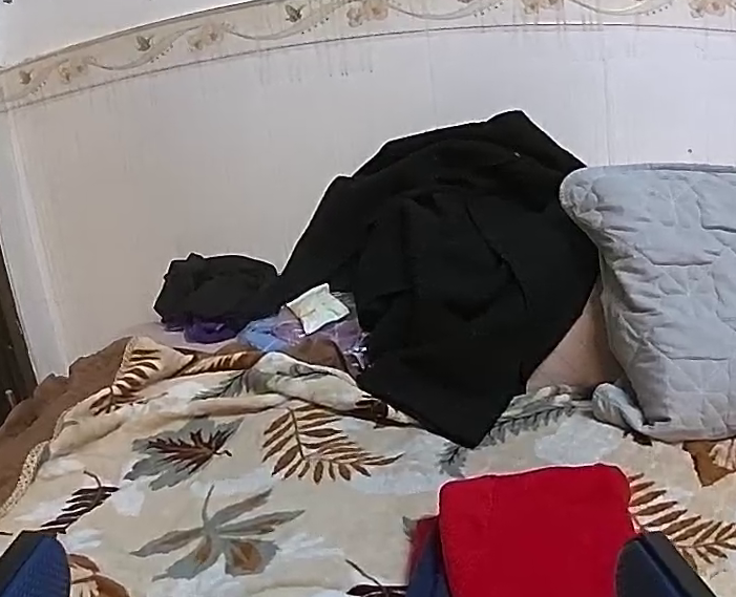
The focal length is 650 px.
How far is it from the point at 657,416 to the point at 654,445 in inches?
1.32

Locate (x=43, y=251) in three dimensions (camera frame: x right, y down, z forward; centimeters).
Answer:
(-71.9, -11.6, 130.9)

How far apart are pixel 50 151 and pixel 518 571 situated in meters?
1.216

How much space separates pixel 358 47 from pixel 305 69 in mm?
103

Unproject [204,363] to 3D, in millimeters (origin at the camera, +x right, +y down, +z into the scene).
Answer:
(-237, 93, 911)

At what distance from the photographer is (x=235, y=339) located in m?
1.002

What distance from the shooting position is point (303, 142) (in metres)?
1.139

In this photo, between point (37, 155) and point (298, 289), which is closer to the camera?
point (298, 289)

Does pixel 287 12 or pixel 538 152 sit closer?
pixel 538 152

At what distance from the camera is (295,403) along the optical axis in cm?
79.5

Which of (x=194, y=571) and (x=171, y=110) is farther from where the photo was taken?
(x=171, y=110)

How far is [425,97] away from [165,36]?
500 mm

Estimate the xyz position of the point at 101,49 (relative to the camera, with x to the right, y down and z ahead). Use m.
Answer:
(-0.517, -0.501, 1.134)

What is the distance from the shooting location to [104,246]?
50.40 inches

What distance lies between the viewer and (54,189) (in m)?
1.252

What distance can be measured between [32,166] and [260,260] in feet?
1.848

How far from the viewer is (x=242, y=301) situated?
3.480ft

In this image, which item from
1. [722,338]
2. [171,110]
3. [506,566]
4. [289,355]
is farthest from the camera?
[171,110]

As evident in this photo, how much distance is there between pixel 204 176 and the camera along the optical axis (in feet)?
3.906

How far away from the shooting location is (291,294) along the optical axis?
1.065 meters

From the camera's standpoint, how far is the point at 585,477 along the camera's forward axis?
55.4 cm

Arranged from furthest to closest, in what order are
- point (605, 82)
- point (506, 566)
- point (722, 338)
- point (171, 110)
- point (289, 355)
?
point (171, 110) > point (605, 82) > point (289, 355) > point (722, 338) > point (506, 566)

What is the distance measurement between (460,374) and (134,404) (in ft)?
1.427
